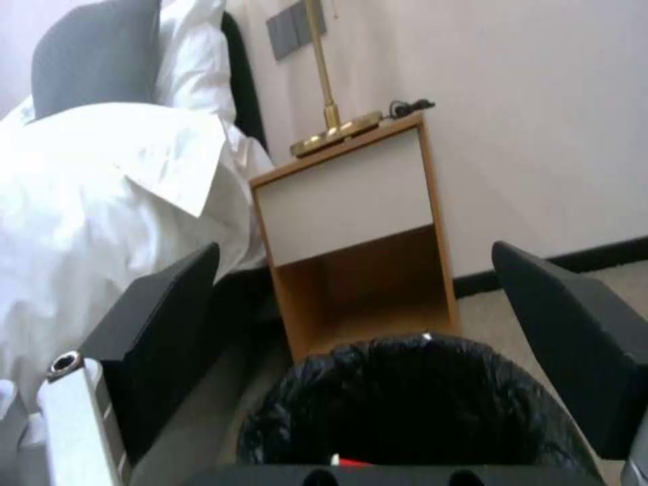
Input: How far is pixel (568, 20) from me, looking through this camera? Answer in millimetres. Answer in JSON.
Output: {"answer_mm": 778}
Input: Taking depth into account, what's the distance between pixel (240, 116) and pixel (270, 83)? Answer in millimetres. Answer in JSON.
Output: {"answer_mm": 122}
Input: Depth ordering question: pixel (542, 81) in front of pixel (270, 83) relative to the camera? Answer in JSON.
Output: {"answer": true}
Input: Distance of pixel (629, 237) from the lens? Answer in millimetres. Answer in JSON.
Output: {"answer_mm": 840}
